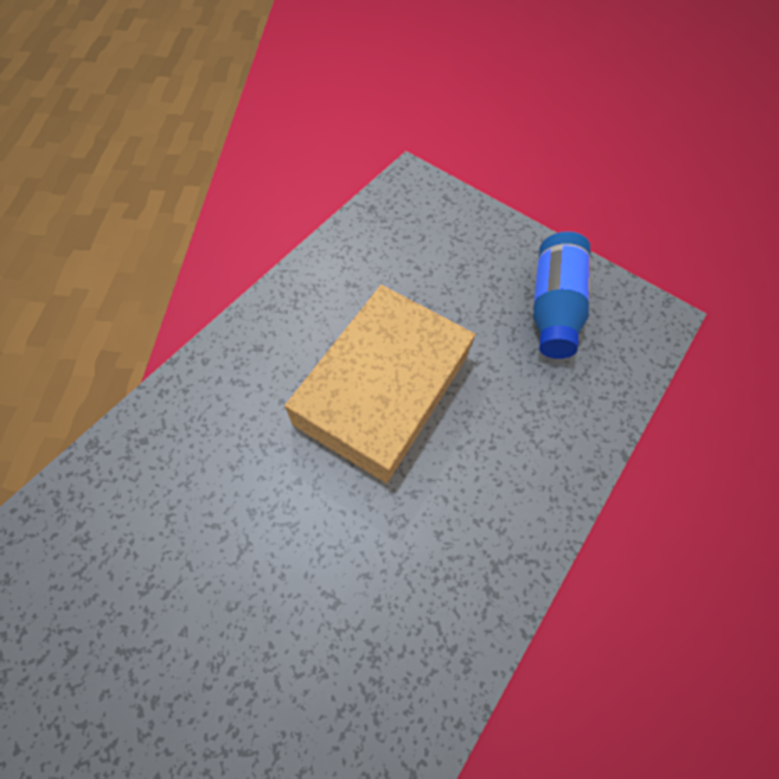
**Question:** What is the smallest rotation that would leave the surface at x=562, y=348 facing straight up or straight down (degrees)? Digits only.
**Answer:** 90

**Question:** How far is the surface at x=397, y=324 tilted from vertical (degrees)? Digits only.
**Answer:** 90

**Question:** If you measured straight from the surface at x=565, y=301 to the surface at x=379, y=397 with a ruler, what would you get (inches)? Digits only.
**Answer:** 6.8

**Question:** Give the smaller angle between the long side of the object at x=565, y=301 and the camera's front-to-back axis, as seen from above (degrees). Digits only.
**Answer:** 7

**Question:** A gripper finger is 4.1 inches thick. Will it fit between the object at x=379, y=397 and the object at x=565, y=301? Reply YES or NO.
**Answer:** NO

